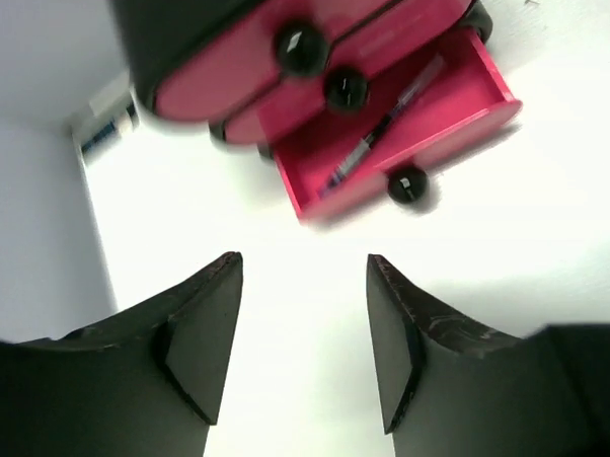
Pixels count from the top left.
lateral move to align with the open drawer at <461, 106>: Right 0.11 meters.
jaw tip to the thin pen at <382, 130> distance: 0.19 meters.
